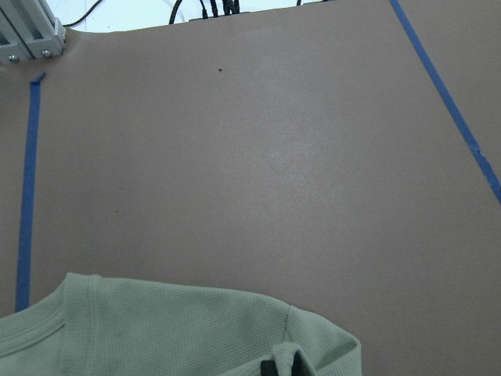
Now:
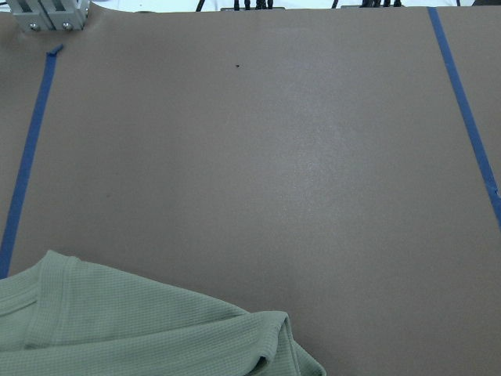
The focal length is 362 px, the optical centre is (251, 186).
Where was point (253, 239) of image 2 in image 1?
[266, 229]
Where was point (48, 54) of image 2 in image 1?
[31, 83]
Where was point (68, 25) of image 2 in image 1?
[47, 52]
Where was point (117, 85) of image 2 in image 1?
[106, 104]
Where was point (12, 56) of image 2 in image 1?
out of view
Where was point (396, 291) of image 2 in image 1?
[408, 255]
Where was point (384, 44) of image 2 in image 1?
[353, 32]
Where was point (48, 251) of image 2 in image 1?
[68, 273]
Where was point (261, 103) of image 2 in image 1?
[249, 101]
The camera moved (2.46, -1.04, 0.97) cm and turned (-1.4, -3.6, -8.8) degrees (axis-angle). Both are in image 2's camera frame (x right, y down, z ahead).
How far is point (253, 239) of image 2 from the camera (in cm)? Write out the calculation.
In image 1: (266, 229)
Lens distortion: small
With the camera's turn undone = (266, 229) rotated by (1.4, 3.6, 8.8) degrees = (283, 224)
Shift in x = 283 - 253 = 30 px
Pixels from centre = 283 - 251 = 32 px
Depth = (focal length · move right - pixels from centre · move ahead) / shift = (362 · 2.46 - 32 · 0.97) / 30 = (890.52 - 31.04) / 30 = 859.48 / 30 = 28.6 cm
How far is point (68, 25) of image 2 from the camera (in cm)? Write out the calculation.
In image 1: (47, 52)
Lens distortion: small
With the camera's turn undone = (47, 52) rotated by (1.4, 3.6, 8.8) degrees = (97, 19)
Shift in x = 97 - 68 = 29 px
Pixels from centre = 97 - 251 = -154 px
Depth = (focal length · move right - pixels from centre · move ahead) / shift = (362 · 2.46 - (-154) · 0.97) / 29 = (890.52 - (-149.38)) / 29 = 1039.9 / 29 = 35.9 cm
